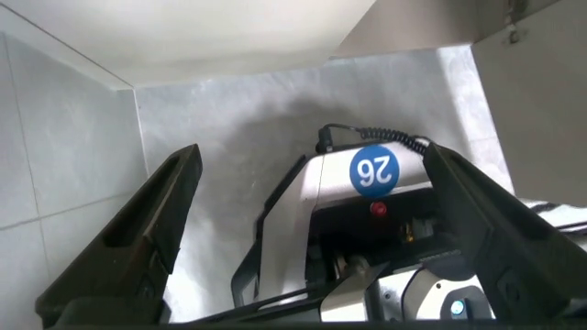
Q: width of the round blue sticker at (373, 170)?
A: It measures about 9.7 cm.
